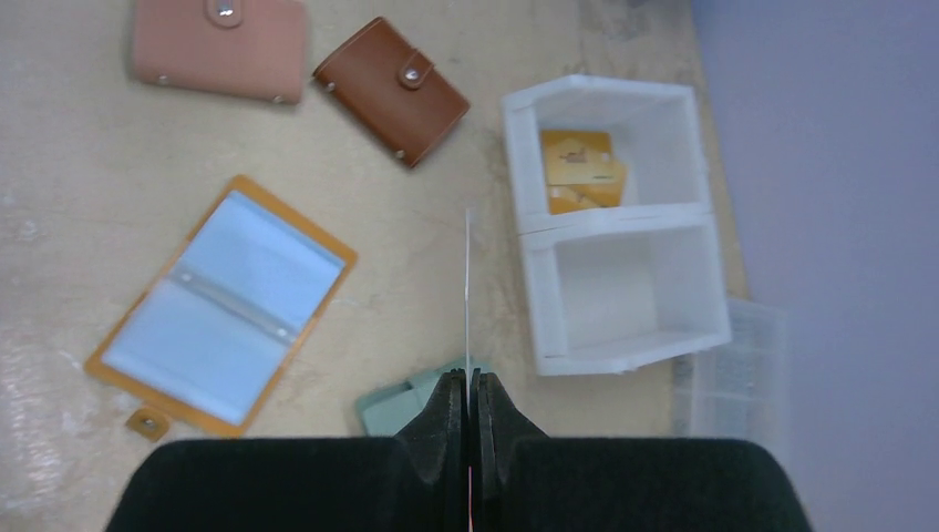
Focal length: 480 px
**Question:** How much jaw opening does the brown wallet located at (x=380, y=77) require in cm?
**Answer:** 10.4

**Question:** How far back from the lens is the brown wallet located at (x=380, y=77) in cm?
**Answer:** 38.1

